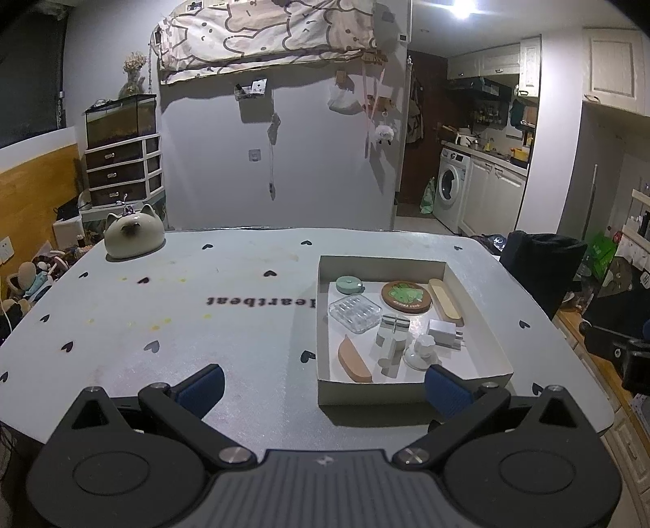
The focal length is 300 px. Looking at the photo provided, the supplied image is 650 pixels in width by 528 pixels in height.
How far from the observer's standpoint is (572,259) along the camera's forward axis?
71.2cm

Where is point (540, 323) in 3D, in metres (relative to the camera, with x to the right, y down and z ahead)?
(0.447, 0.056, 0.512)

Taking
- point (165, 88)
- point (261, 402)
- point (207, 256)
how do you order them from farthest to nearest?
point (165, 88) → point (207, 256) → point (261, 402)

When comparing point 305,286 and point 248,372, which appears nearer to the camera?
point 248,372

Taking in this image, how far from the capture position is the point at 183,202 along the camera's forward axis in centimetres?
132.1

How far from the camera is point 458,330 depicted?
46.3 cm

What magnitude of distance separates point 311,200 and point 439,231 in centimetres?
192.4

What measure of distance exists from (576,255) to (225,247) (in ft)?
3.406

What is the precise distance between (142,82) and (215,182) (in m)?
0.660

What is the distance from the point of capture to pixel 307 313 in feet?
1.702

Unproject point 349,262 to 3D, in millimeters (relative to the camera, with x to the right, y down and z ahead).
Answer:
(49, -67, 597)

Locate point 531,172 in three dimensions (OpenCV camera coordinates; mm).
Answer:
(1379, -823, 1548)

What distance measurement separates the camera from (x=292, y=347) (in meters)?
0.447

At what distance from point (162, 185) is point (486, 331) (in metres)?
1.446

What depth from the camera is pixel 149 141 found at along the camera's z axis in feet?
3.375

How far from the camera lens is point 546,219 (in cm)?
146.5

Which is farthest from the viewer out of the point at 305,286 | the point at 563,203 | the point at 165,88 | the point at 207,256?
the point at 563,203

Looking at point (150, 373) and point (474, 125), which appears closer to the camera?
point (150, 373)

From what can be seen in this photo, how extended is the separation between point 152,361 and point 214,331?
0.114 meters

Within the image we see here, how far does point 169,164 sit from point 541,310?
1.535 m

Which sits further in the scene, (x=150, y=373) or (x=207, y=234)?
(x=207, y=234)

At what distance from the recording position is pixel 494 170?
6.583 feet

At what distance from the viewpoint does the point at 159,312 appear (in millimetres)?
495
